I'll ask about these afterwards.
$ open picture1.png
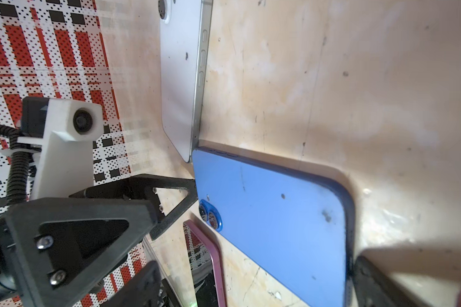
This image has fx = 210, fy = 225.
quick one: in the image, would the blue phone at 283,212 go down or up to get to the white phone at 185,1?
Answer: Up.
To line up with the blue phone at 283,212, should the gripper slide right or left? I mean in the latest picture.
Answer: Right.
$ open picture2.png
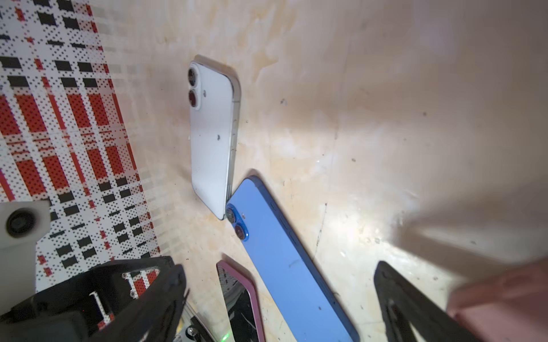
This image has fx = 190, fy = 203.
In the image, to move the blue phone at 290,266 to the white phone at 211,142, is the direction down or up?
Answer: Up.
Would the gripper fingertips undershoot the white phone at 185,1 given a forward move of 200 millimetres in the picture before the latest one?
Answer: No.
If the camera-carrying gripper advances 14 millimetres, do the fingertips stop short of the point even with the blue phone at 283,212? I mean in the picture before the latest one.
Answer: Yes.
